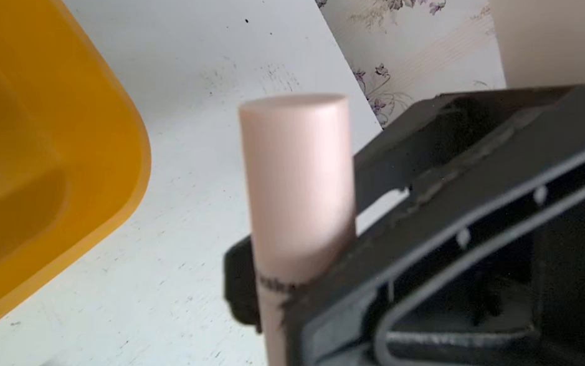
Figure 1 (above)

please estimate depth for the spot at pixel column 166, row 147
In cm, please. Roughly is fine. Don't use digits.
Thirty-three centimetres
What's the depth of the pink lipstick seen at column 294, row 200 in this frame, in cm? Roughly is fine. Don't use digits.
Six centimetres
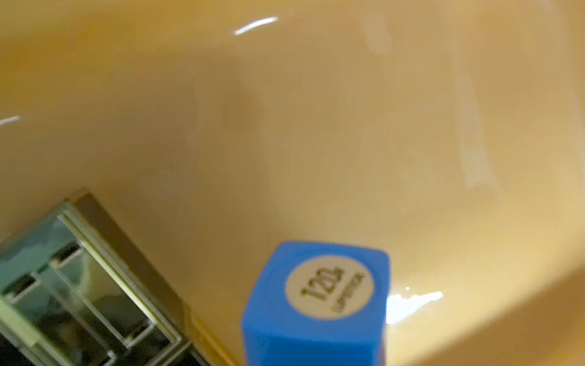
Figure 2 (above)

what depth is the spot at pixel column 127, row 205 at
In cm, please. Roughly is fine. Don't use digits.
Eleven centimetres
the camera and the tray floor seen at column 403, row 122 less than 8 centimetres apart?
No
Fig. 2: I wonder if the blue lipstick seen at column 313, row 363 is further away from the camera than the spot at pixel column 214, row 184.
No
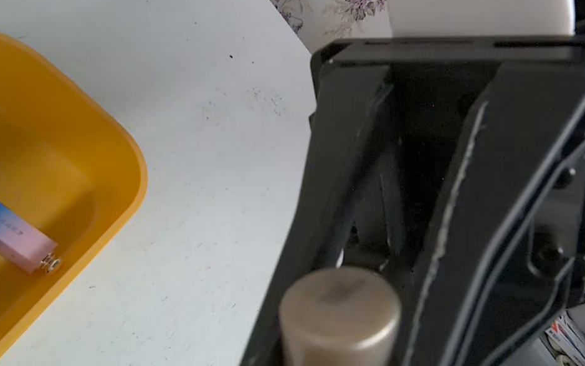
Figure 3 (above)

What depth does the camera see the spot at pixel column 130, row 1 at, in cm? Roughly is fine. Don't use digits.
Fifty-one centimetres
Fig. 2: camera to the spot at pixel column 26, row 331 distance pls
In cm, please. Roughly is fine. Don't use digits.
Nine centimetres
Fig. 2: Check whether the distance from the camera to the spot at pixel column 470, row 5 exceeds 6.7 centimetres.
Yes
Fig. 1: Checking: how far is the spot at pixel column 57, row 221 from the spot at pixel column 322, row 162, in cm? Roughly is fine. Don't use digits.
Twenty-four centimetres
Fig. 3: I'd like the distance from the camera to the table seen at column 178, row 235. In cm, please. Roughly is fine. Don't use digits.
Forty-one centimetres
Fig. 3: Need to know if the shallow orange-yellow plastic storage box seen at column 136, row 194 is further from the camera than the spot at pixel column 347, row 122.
Yes
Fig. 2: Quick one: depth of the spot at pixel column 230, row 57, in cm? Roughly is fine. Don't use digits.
Ten centimetres
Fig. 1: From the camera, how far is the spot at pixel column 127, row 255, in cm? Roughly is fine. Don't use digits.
Twenty-eight centimetres
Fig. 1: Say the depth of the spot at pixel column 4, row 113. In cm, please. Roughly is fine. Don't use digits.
Twenty-five centimetres
